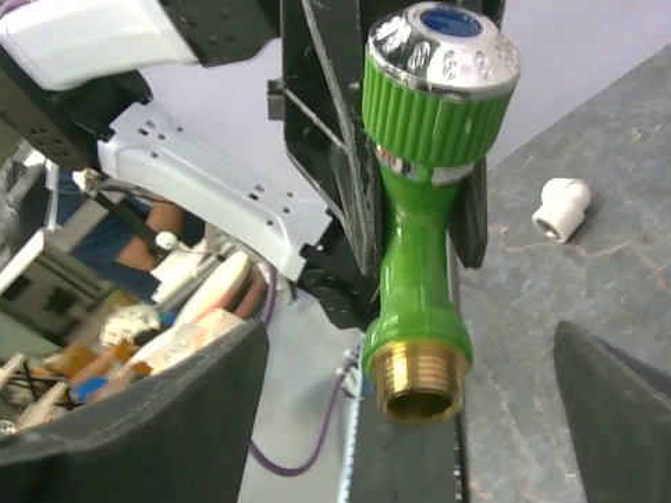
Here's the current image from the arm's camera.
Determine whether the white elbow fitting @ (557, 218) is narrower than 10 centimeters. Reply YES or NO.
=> YES
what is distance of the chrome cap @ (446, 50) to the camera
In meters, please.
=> 0.120 meters
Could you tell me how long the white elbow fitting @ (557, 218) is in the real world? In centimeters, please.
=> 5.9 centimeters
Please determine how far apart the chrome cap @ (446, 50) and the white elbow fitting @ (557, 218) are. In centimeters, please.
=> 38.5 centimeters
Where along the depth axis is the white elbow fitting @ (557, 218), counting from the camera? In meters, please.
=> 0.486 meters
